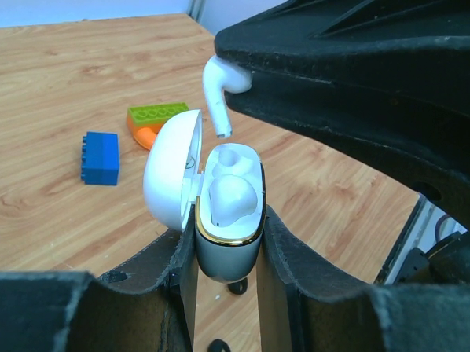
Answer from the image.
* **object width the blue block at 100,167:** 4.2cm
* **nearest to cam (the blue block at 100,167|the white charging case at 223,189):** the white charging case
